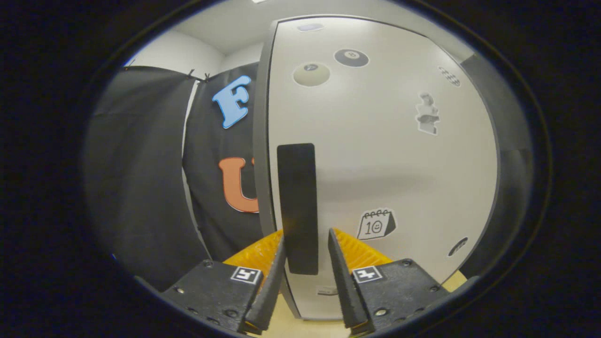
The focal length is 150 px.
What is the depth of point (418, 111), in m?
0.12
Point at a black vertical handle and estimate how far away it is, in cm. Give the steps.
Pixel: (297, 197)
Endpoints: (281, 210), (317, 208)
Size in the image = √((317 - 281)² + (210 - 208)²) = 36 px
Actual size ≈ 2.9 cm
Depth = focal length · actual size / size in the image = 150 · 2.9 / 36 = 12.1 cm
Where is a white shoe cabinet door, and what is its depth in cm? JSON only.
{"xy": [385, 155], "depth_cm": 13.4}
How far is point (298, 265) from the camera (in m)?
0.12
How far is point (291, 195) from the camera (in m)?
0.12
